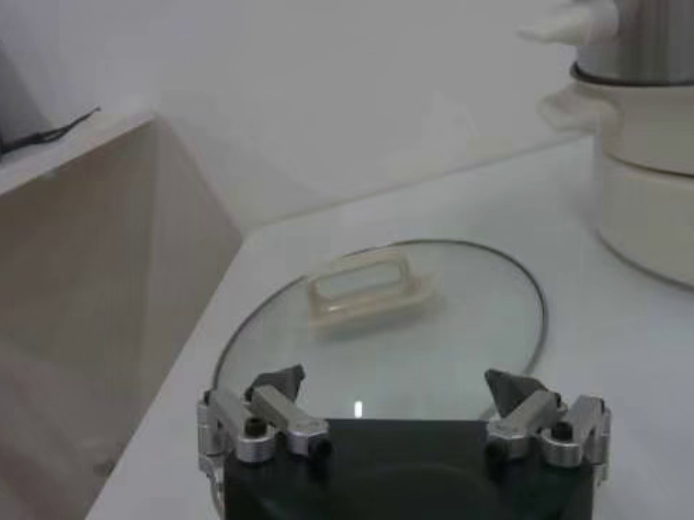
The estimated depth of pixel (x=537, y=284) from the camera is 37 cm.
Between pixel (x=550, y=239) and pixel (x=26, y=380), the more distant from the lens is pixel (x=26, y=380).
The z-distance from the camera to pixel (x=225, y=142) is 67 cm.
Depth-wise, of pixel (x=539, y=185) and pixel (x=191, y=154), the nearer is pixel (x=539, y=185).
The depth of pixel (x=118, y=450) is 100 cm.
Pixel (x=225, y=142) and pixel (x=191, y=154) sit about 6 cm from each other.
